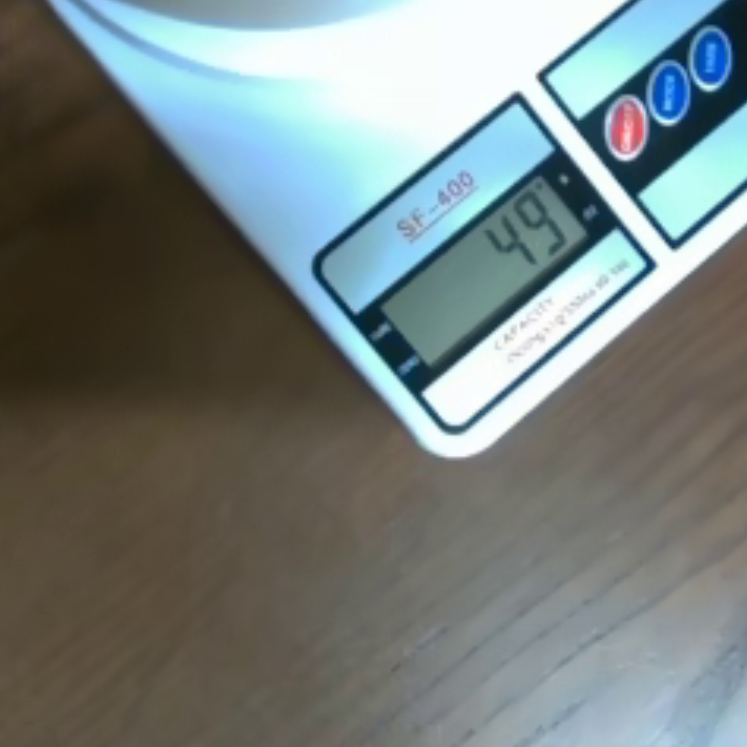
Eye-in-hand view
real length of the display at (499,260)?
5.1 cm.
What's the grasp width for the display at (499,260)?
2.0 cm.
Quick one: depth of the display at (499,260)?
25.2 cm.
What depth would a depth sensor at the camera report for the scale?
25.1 cm.
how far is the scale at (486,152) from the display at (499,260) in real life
2.6 cm.
